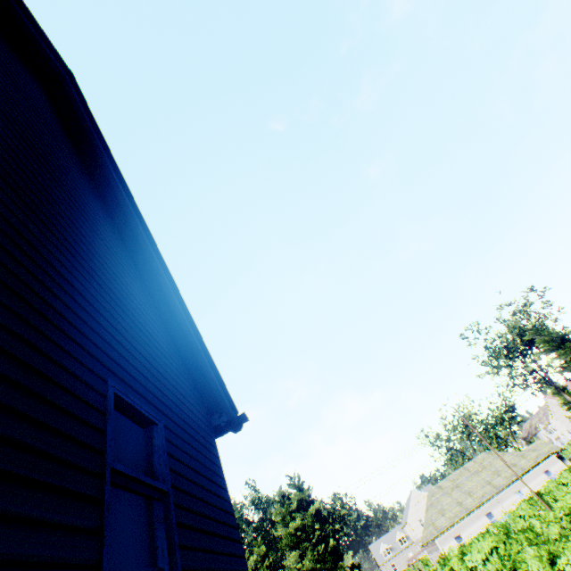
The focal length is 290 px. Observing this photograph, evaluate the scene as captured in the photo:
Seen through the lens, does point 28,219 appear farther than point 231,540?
No

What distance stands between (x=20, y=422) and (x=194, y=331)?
3799 millimetres

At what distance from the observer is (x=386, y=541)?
76.3m

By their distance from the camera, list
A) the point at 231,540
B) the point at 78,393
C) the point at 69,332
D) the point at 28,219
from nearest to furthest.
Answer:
the point at 78,393 < the point at 69,332 < the point at 28,219 < the point at 231,540

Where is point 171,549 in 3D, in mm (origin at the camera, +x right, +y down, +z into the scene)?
(-978, 2267, 2455)

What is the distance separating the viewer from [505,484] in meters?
37.7

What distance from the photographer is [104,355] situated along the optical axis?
2795 mm

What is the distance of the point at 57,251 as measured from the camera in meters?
2.83

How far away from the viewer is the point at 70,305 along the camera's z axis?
2623 millimetres

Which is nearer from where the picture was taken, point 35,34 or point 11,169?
point 11,169

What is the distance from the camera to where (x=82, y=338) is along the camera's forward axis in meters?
2.56

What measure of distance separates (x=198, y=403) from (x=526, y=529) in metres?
22.6

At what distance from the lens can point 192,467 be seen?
3586 mm

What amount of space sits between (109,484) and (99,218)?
3.89m

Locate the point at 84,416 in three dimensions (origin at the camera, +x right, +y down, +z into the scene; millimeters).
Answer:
(-1499, 974, 2127)

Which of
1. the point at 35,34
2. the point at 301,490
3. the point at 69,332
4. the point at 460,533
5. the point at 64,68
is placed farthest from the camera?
the point at 301,490

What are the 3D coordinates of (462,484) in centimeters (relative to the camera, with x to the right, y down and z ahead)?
(2530, 2848, 4078)

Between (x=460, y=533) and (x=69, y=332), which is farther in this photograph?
(x=460, y=533)

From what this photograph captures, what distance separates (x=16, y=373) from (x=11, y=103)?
11.5 feet

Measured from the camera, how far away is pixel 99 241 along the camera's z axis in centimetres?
406

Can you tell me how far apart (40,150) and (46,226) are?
4.72 ft

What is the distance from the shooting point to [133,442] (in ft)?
17.0

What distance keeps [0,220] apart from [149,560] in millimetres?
4666
